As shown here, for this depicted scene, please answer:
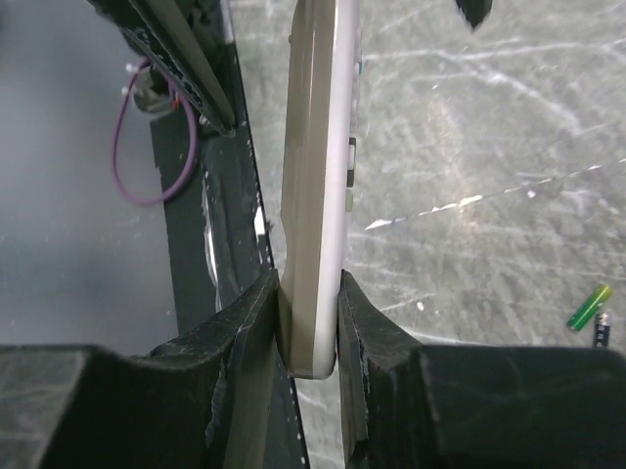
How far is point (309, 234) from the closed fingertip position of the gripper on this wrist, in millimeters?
40

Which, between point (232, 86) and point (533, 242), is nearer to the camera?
point (533, 242)

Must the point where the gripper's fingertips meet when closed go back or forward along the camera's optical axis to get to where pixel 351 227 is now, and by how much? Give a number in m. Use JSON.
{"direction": "forward", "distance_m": 0.237}

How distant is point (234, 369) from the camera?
0.07m

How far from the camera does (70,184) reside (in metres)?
0.50

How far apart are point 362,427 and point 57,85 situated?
65.8cm

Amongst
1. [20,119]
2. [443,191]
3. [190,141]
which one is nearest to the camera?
[443,191]

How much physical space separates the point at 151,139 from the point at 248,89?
0.14 metres

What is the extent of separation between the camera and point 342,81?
0.11 metres

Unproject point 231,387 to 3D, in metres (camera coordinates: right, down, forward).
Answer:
(-0.017, 0.029, 0.072)

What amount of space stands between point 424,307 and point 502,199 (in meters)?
0.12

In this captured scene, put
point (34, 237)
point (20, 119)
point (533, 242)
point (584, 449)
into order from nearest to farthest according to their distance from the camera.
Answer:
point (584, 449), point (533, 242), point (34, 237), point (20, 119)

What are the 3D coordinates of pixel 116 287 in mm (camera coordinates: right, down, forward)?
(-237, 65, 445)

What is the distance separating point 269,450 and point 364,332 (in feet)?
1.10

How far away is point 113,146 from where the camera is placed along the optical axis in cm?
48.6

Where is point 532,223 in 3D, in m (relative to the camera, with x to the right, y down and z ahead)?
(0.189, -0.008, 0.341)

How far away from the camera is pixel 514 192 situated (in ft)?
1.15

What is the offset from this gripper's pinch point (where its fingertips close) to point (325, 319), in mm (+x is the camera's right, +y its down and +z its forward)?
(7, 7, -35)

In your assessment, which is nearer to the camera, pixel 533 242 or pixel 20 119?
pixel 533 242

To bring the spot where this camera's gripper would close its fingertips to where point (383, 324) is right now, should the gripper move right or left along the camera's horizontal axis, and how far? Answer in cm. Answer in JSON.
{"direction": "right", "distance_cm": 2.1}

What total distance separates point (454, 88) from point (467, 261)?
0.17m

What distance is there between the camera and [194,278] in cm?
41.8

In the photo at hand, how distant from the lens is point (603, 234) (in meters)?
0.32

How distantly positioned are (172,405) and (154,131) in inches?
19.08

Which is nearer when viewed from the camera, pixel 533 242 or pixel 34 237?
pixel 533 242

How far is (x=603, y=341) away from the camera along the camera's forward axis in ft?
1.00

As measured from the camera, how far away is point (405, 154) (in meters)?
0.39
